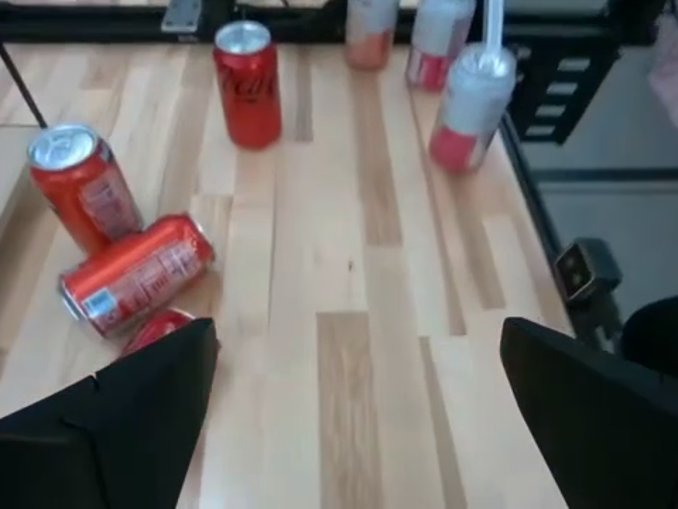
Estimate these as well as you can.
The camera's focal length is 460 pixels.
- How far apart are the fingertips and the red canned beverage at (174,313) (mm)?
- Distance is 262 millimeters.
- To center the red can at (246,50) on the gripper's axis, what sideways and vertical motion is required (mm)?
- The move is 81 millimeters left and 95 millimeters up.
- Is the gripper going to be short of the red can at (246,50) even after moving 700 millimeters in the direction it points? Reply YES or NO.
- NO
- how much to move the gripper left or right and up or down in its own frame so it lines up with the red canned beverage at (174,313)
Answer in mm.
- The alignment correction needed for the red canned beverage at (174,313) in the end effector's frame is 118 millimeters left and 100 millimeters down.
